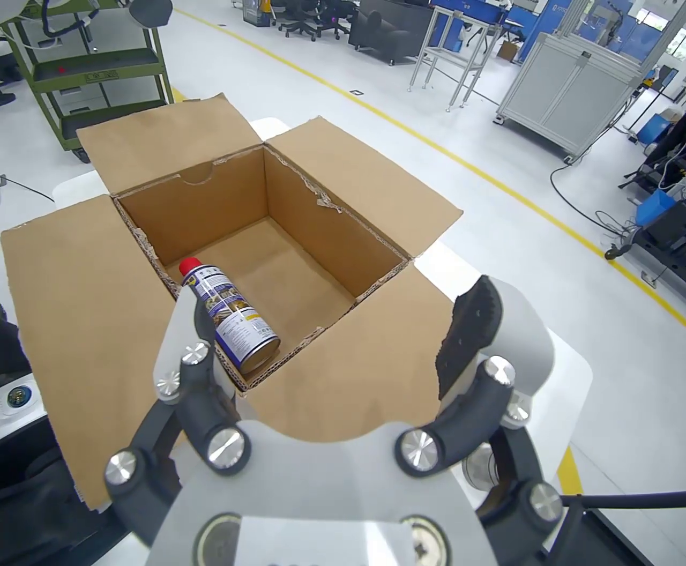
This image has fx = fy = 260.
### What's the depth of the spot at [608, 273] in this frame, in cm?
158.0 centimetres

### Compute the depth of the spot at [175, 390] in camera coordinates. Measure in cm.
7.6 centimetres

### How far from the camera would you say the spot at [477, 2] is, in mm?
2194 millimetres

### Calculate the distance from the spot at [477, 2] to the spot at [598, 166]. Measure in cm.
208.4 centimetres

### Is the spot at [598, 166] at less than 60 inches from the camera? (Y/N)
N

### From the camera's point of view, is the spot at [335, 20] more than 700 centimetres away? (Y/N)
N

